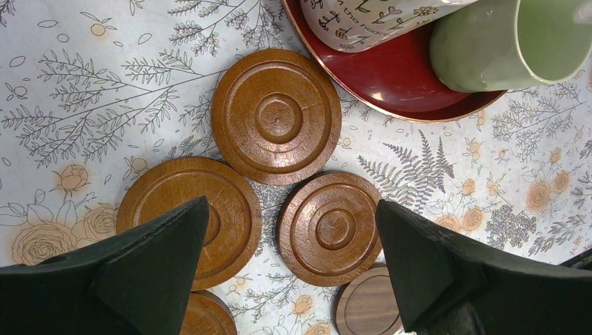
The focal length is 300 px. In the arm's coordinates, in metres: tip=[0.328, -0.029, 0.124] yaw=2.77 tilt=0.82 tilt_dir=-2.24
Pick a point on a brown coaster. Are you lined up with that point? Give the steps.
Brown coaster: at (276, 107)
Going straight down, the gripper lands at: (257, 182)
Gap right in the image ≈ 0.017 m
Gap up in the image ≈ 0.060 m
Image right, in the arm's axes = (cos(yaw), sin(yaw)) = (cos(2.77), sin(2.77)) = (-0.932, 0.363)
Image up, in the arm's axes = (-sin(yaw), cos(yaw)) = (-0.363, -0.932)
Move = gap right * image right + gap up * image up = 0.017 * (-0.932, 0.363) + 0.060 * (-0.363, -0.932) = (-0.038, -0.050) m
New position = tip + move = (0.328, -0.029) + (-0.038, -0.050) = (0.290, -0.079) m
Distance to move = sqrt((-0.038)^2 + (-0.050)^2) = 0.063 m
Lined up (within 0.02 m)? 0.063 >= 0.02, so no
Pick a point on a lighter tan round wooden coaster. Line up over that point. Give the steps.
Lighter tan round wooden coaster: at (329, 244)
Going straight down, the gripper lands at: (257, 182)
Gap right in the image ≈ 0.070 m
Gap up in the image ≈ -0.063 m
Image right, in the arm's axes = (cos(yaw), sin(yaw)) = (cos(2.77), sin(2.77)) = (-0.932, 0.363)
Image up, in the arm's axes = (-sin(yaw), cos(yaw)) = (-0.363, -0.932)
Move = gap right * image right + gap up * image up = 0.070 * (-0.932, 0.363) + (-0.063) * (-0.363, -0.932) = (-0.042, 0.084) m
New position = tip + move = (0.328, -0.029) + (-0.042, 0.084) = (0.286, 0.055) m
Distance to move = sqrt((-0.042)^2 + 0.084^2) = 0.094 m
Lined up to begin with (within 0.02 m)? 0.094 >= 0.02, so no
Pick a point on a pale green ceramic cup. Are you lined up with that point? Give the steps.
Pale green ceramic cup: at (510, 45)
Going straight down, the gripper lands at: (257, 182)
Gap right in the image ≈ 0.167 m
Gap up in the image ≈ 0.102 m
Image right, in the arm's axes = (cos(yaw), sin(yaw)) = (cos(2.77), sin(2.77)) = (-0.932, 0.363)
Image up, in the arm's axes = (-sin(yaw), cos(yaw)) = (-0.363, -0.932)
Move = gap right * image right + gap up * image up = 0.167 * (-0.932, 0.363) + 0.102 * (-0.363, -0.932) = (-0.193, -0.034) m
New position = tip + move = (0.328, -0.029) + (-0.193, -0.034) = (0.135, -0.063) m
Distance to move = sqrt((-0.193)^2 + (-0.034)^2) = 0.196 m
Lined up (within 0.02 m)? 0.196 >= 0.02, so no
